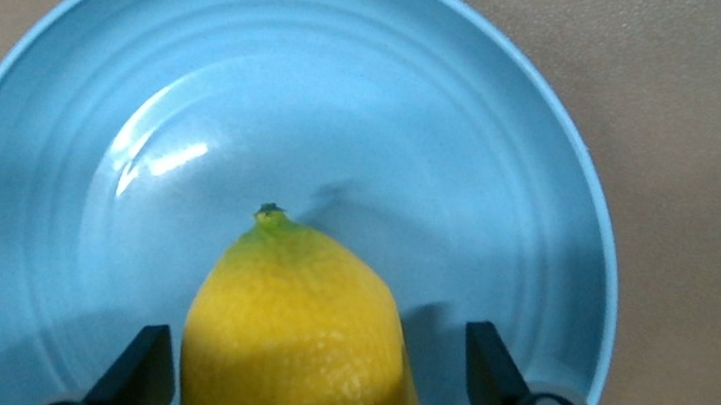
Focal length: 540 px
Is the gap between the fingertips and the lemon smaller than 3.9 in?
yes
